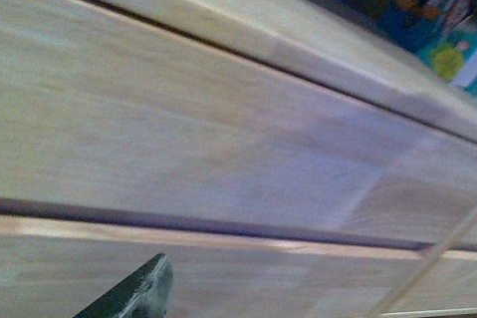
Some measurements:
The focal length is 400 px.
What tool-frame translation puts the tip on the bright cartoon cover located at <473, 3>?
18.6 cm to the right, 2.9 cm up and 38.9 cm forward in the hand's frame.
